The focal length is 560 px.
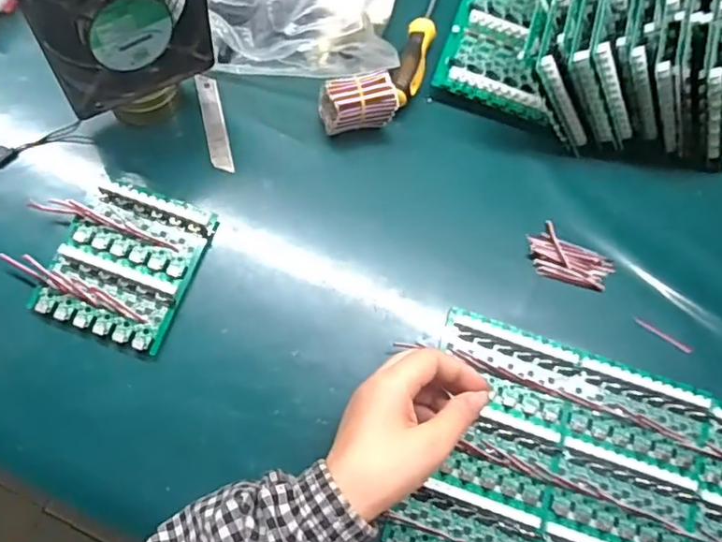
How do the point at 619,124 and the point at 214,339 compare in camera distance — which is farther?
the point at 619,124

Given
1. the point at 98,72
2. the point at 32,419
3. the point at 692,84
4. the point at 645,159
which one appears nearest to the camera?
the point at 32,419

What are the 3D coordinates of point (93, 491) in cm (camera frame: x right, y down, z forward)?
(-19.2, 15.8, 36.1)

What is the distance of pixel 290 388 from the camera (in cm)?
41.2

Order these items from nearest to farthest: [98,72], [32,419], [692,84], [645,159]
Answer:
1. [32,419]
2. [98,72]
3. [692,84]
4. [645,159]

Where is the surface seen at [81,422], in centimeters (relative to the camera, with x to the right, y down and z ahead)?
(-20.6, 11.1, 37.5)

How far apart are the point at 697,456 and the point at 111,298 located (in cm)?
45.1

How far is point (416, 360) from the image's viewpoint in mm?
353

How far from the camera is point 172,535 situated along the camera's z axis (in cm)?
34.0

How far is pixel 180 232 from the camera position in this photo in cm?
43.4

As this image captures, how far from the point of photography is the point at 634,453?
0.423 metres

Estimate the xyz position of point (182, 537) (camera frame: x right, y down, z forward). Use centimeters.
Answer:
(-11.9, 17.8, 33.9)

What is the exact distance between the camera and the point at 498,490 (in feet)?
1.314

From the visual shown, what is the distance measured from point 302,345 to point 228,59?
0.264 metres

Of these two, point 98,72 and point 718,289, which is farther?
point 718,289

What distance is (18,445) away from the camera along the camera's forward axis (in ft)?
1.188

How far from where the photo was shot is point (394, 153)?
1.657 ft

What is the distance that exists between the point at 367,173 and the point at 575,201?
174 millimetres

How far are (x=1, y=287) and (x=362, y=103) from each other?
31.8 centimetres

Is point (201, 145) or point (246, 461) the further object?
point (201, 145)

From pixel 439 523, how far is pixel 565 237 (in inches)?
10.07

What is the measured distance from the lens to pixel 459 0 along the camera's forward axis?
55.0 cm

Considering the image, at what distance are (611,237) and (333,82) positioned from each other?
0.853 ft
